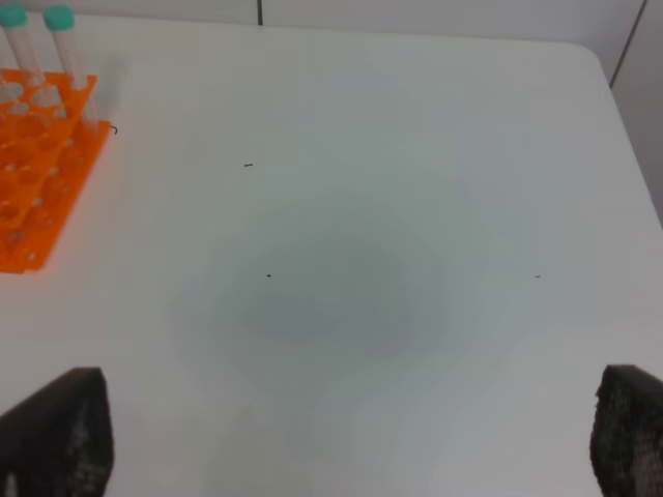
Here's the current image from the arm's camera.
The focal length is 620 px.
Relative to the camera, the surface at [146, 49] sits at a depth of 0.670 metres.
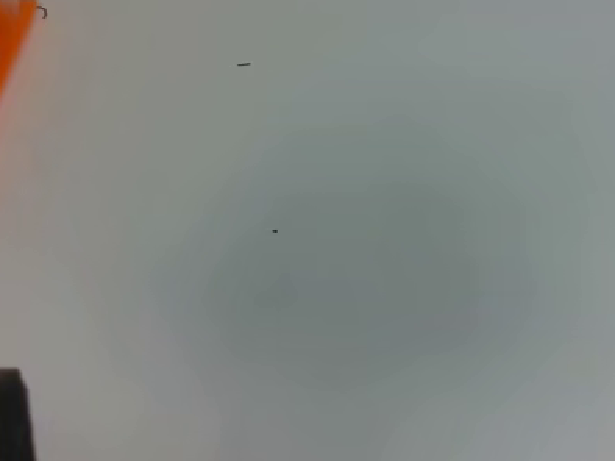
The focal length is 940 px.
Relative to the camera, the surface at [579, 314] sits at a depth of 0.440 metres.
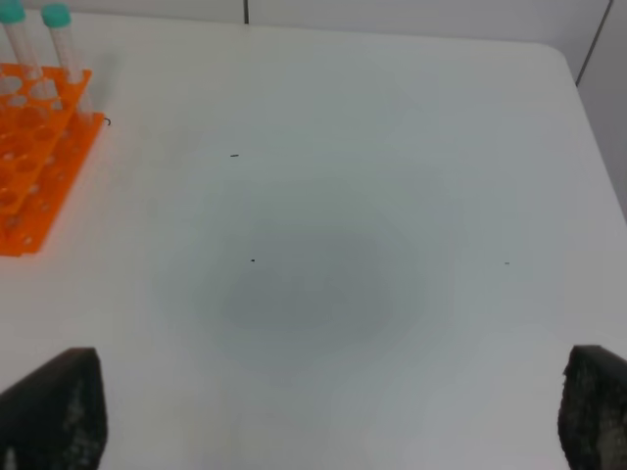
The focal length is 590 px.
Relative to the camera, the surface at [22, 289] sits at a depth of 0.445 metres.
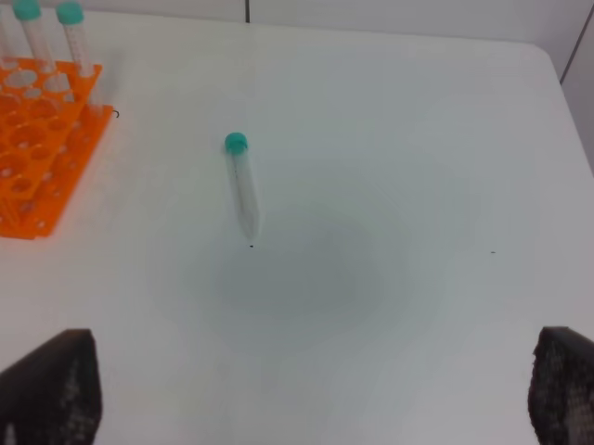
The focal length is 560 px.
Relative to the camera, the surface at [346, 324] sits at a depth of 0.426 metres.
